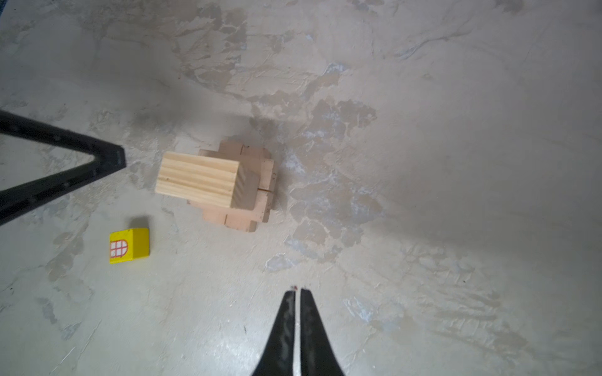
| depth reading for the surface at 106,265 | 23 cm. |
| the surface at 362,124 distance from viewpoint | 20 cm. |
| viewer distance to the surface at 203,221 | 22 cm. |
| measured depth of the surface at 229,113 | 23 cm. |
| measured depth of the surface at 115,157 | 14 cm. |
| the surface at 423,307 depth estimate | 17 cm. |
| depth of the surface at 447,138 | 18 cm. |
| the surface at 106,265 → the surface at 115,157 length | 16 cm. |
